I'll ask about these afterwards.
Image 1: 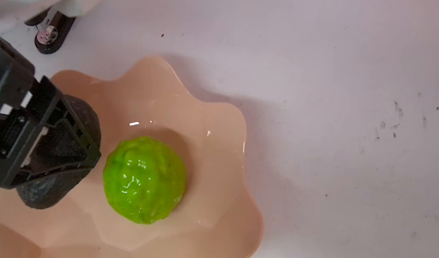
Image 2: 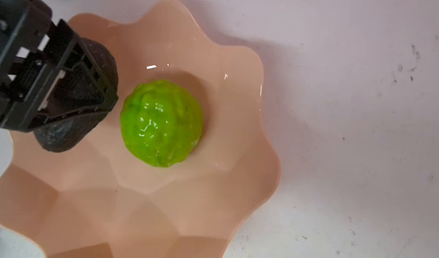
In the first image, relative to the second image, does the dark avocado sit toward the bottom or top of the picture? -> Bottom.
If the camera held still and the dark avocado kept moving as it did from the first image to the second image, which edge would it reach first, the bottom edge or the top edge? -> The top edge.
